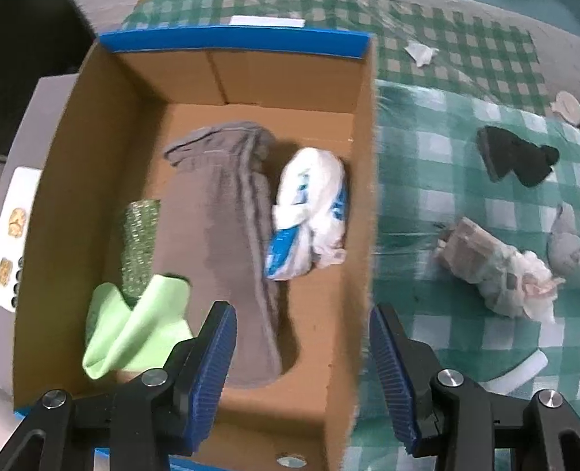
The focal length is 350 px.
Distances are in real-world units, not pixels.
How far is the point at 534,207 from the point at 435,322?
0.163 meters

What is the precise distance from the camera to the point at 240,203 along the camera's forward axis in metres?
0.255

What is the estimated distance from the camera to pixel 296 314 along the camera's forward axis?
0.285 metres

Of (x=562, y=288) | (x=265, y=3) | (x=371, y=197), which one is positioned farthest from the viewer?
(x=265, y=3)

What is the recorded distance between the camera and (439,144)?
31.4 cm

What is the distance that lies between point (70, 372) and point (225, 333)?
0.780 feet

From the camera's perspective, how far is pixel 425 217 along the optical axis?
0.986 feet

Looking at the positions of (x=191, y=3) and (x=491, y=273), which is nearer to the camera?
(x=491, y=273)

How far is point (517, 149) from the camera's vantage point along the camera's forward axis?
26.9 centimetres

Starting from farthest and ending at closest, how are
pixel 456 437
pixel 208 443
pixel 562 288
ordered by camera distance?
pixel 562 288 > pixel 208 443 > pixel 456 437

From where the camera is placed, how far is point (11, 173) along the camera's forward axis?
0.324m

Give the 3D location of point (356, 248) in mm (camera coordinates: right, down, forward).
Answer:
(43, 9, 226)

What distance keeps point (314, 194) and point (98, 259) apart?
8.02 inches

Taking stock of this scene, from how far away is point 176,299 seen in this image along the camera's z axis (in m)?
0.240

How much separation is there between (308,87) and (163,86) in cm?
14.1

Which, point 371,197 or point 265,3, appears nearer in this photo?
point 371,197

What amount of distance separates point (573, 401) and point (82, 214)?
513 millimetres

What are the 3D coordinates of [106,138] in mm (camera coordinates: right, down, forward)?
(-166, -85, 278)

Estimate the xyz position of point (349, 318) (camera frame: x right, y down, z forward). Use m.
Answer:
(0.038, 0.054, 0.224)

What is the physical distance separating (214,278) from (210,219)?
0.134 feet

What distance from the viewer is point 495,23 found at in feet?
2.347

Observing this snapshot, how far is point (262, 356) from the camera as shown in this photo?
0.252 meters

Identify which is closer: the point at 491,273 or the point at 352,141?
the point at 491,273
